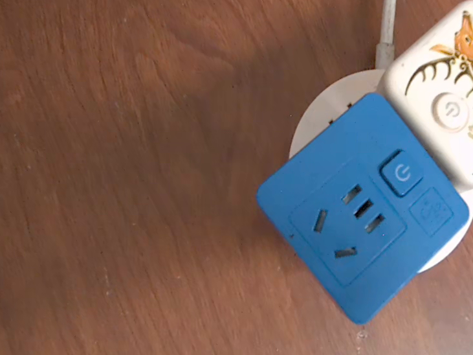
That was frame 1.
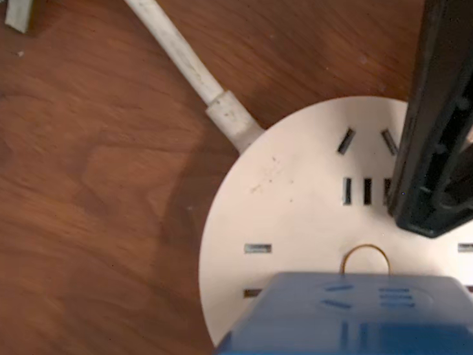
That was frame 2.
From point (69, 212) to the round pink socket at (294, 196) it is 11.7 centimetres.
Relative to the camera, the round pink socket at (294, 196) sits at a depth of 15.7 centimetres.
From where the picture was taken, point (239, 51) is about 21.1 centimetres away.
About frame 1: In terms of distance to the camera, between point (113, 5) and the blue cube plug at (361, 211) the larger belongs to point (113, 5).
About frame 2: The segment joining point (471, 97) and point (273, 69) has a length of 12.5 centimetres.
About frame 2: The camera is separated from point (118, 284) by 22.7 centimetres.
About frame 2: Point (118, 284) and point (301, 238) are 10.6 centimetres apart.
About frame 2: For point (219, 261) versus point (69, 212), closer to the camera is point (219, 261).
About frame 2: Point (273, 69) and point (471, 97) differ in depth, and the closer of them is point (471, 97).
